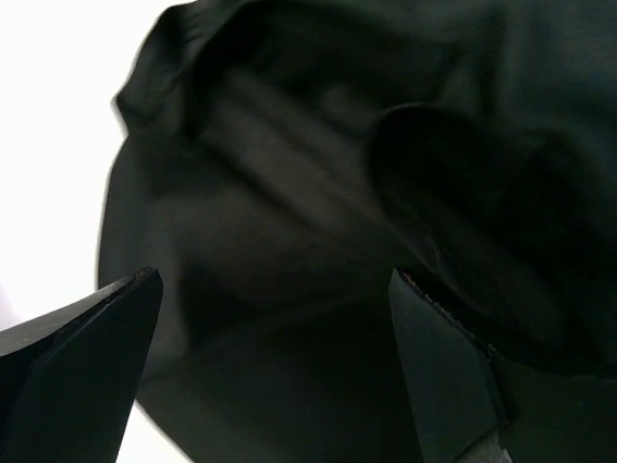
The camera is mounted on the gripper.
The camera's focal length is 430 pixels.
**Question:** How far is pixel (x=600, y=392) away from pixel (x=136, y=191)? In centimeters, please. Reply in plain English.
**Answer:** The real-world distance between pixel (x=600, y=392) and pixel (x=136, y=191) is approximately 18.3 centimeters.

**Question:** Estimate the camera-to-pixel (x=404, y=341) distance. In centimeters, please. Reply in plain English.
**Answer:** The depth of pixel (x=404, y=341) is 13.3 centimeters.

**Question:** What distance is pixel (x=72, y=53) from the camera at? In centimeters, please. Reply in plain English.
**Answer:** Along the camera's viewing axis, pixel (x=72, y=53) is 22.7 centimeters out.

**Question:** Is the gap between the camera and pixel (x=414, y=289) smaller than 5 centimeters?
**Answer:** no

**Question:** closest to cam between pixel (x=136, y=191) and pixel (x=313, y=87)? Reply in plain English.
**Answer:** When pixel (x=136, y=191) and pixel (x=313, y=87) are compared by distance to the camera, the closer is pixel (x=313, y=87).

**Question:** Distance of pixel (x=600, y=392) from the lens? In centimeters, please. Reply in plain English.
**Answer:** The camera sees pixel (x=600, y=392) at a depth of 5.0 centimeters.

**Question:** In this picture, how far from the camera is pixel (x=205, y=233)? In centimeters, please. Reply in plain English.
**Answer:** The camera is separated from pixel (x=205, y=233) by 17.4 centimeters.

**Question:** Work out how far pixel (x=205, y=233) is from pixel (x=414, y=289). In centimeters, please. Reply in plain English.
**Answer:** The distance separating pixel (x=205, y=233) and pixel (x=414, y=289) is roughly 9.0 centimeters.

